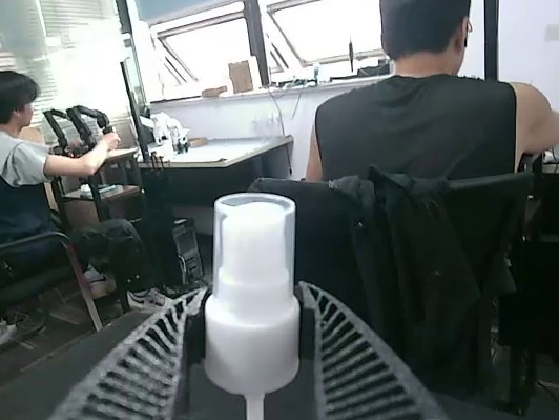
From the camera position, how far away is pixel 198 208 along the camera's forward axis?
2.565m

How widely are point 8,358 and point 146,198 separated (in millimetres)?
936

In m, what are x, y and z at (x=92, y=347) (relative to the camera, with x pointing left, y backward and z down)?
(0.266, -0.678, 0.196)

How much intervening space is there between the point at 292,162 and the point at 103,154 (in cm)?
107.4

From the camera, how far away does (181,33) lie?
9.734ft

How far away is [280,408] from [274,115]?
2.256 metres

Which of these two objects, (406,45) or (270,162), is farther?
(270,162)

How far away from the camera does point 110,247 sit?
2074 millimetres

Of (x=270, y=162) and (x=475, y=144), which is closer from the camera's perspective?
(x=475, y=144)

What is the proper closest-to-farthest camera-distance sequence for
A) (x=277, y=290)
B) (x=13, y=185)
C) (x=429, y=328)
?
1. (x=277, y=290)
2. (x=429, y=328)
3. (x=13, y=185)

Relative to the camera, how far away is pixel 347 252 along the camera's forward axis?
736 mm

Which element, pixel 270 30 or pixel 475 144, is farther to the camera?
pixel 270 30

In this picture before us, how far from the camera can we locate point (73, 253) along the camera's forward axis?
2.000 metres

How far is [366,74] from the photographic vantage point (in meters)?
2.382

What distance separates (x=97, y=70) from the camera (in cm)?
319.6

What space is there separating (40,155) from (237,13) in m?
1.412

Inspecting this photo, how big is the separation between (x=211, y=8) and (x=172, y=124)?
27.63 inches

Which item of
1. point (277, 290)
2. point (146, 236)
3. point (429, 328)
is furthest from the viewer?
point (146, 236)

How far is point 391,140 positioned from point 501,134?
0.589ft

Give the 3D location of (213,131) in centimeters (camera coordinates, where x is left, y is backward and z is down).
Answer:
(40.6, -294.1, -48.7)

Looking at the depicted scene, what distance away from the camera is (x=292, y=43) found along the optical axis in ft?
8.428

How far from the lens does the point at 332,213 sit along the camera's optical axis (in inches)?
27.70

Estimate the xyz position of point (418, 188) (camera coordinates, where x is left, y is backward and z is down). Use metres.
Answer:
(-0.196, -0.674, -0.030)
